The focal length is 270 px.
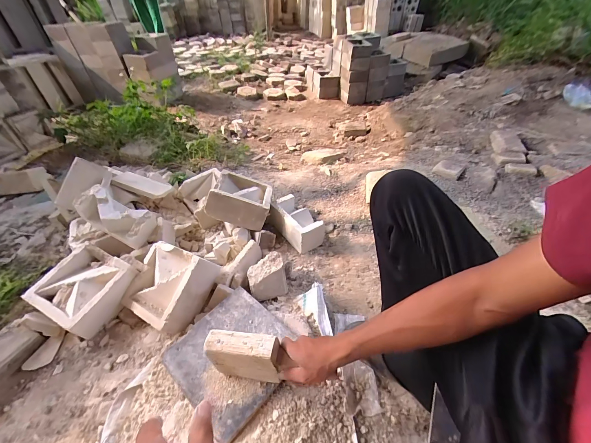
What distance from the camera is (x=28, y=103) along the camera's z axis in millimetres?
1642

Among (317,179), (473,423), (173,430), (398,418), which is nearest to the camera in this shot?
(473,423)

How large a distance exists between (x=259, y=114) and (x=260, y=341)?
220.5cm

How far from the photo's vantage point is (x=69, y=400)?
61.7 cm

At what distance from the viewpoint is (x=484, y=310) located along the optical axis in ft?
1.117

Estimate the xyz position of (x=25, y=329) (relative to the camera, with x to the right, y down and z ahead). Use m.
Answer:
(-0.677, 0.271, 0.667)

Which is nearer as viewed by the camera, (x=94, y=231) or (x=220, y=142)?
(x=94, y=231)

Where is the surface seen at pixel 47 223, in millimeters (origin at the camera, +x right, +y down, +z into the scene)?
(-1002, 9, 1072)

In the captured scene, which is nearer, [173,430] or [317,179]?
[173,430]

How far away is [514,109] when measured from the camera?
64.94 inches

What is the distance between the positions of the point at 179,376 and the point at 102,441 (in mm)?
174

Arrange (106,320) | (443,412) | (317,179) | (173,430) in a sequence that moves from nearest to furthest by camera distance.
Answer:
(443,412) < (173,430) < (106,320) < (317,179)

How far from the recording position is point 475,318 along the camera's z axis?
1.139ft

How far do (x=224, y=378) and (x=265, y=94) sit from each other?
2.542 metres

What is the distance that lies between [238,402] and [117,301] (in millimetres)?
442

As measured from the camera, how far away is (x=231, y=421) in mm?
515

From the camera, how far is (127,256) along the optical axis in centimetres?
83.0

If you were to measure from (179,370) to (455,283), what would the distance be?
58.1 centimetres

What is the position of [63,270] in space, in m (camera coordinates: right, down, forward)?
(-0.660, 0.140, 0.756)

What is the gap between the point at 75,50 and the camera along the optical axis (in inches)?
76.18

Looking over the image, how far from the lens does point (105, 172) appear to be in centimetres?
98.0

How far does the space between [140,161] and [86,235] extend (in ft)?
1.998

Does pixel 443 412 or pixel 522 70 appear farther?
pixel 522 70
